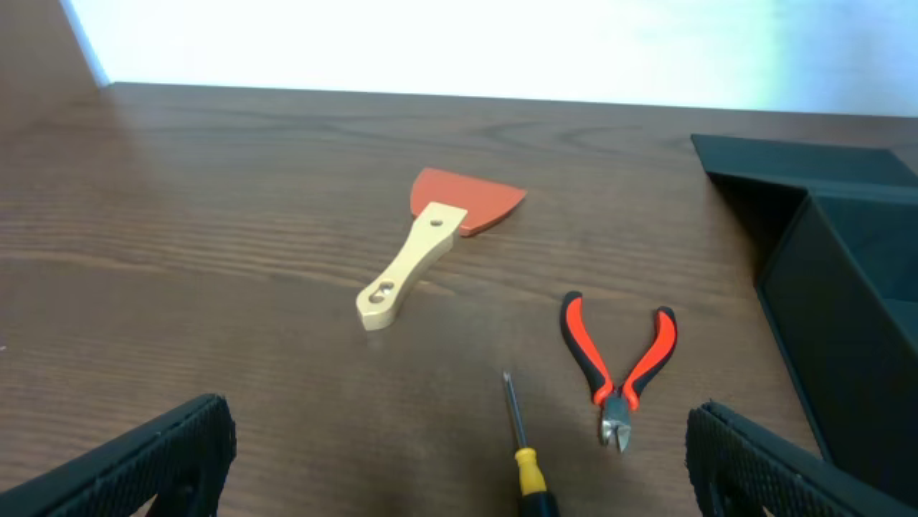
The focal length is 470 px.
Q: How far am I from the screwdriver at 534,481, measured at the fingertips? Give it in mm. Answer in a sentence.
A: The gap between the jaw tips and the screwdriver at 534,481 is about 146 mm.
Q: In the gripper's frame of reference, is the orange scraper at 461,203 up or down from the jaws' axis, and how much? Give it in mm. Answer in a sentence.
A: In the tool frame, the vertical correction needed to align with the orange scraper at 461,203 is 56 mm down.
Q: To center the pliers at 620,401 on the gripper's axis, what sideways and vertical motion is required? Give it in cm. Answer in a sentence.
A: The alignment correction needed for the pliers at 620,401 in the tool frame is 8.7 cm right and 10.8 cm down.
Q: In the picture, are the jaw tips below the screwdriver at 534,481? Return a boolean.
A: False.
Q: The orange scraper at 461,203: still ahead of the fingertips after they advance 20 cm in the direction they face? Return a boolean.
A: True
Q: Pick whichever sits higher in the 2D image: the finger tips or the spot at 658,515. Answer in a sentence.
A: The finger tips are higher in the 2D image.
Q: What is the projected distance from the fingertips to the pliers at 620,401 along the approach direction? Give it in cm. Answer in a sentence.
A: Depth-wise, along the approach, the pliers at 620,401 lies in front of the fingers by 12.3 cm.
